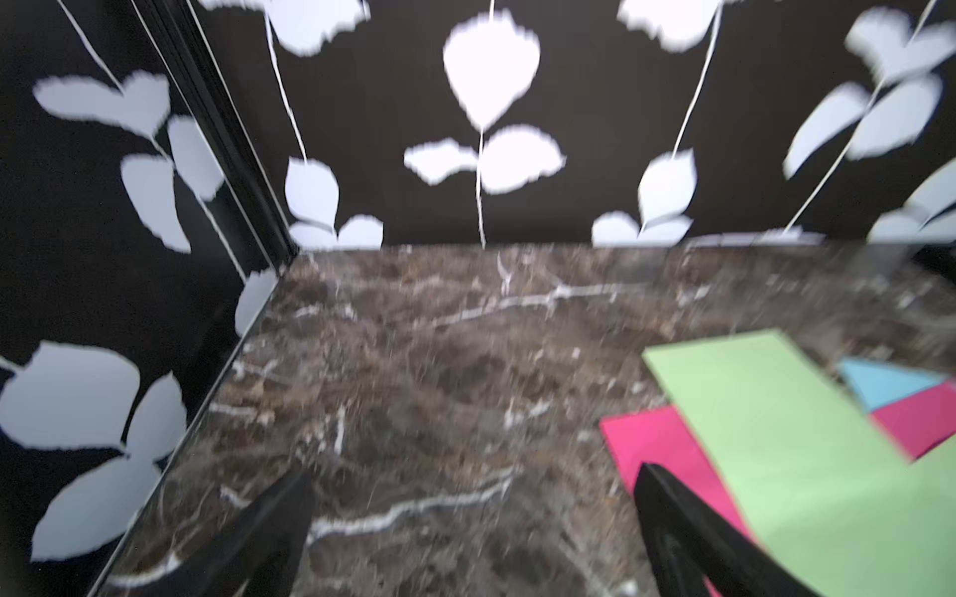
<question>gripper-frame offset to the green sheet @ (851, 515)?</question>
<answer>Right 27.2 centimetres, then down 15.4 centimetres, then forward 8.2 centimetres</answer>
